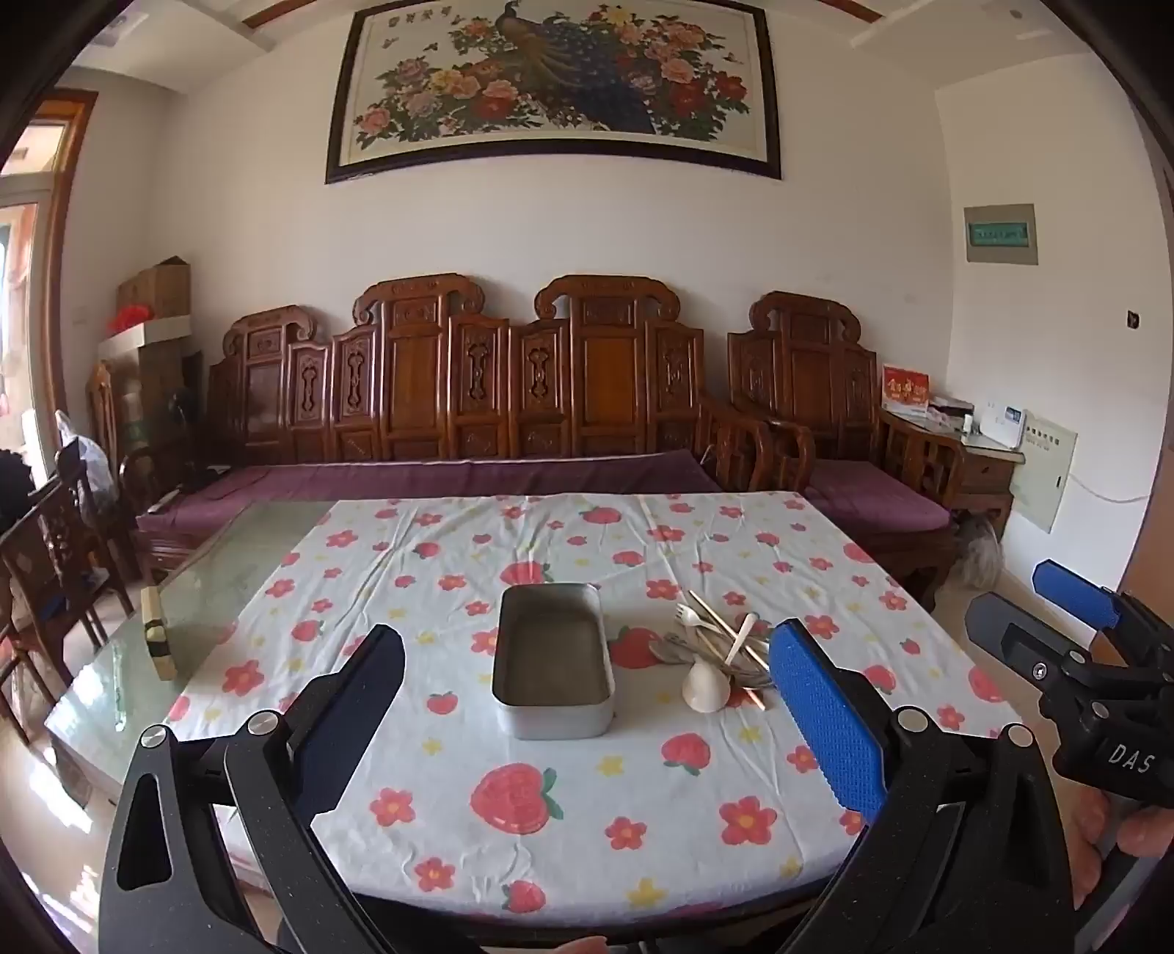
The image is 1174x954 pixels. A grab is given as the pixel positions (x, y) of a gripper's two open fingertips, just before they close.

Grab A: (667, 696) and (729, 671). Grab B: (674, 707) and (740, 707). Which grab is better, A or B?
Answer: A

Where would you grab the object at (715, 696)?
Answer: [[673, 682], [734, 683]]

